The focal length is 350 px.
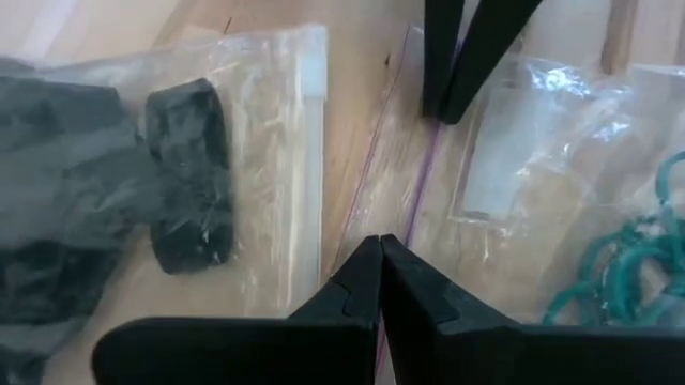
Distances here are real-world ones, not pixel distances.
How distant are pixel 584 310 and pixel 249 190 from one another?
12.0cm

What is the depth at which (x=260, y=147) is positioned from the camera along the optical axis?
0.412 ft

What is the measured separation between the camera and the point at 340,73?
133 mm

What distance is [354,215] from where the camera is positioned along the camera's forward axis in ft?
0.40

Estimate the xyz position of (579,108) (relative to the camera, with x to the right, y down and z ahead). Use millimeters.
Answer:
(86, -32, 126)

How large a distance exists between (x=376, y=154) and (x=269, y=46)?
0.190ft

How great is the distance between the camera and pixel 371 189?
0.12 metres

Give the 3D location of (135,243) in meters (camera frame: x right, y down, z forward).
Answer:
(-0.073, 0.017, 0.120)

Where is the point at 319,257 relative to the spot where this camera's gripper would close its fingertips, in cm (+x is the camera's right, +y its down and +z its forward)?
(-1.9, 0.2, 0.9)

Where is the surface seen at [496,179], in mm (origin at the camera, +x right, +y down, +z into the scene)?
(54, -6, 123)

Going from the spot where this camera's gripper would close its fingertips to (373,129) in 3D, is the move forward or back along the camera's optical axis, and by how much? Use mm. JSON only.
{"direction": "forward", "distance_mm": 19}

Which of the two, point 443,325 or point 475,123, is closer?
point 443,325

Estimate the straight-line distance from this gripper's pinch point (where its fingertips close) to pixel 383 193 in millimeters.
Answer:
25

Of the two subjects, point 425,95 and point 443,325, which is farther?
point 425,95

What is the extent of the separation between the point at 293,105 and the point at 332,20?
38 millimetres

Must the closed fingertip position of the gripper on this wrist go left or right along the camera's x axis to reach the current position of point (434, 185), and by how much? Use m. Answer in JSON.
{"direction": "right", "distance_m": 0.021}

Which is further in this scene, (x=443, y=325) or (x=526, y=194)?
(x=526, y=194)

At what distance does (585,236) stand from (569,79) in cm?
5.9

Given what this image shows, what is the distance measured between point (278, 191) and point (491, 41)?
83 mm

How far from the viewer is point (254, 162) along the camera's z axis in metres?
0.12

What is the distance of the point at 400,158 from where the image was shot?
12.6 centimetres

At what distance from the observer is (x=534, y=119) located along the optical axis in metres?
0.13

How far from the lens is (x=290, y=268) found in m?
0.12

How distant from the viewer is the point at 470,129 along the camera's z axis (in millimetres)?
127

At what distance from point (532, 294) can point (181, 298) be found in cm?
11.9
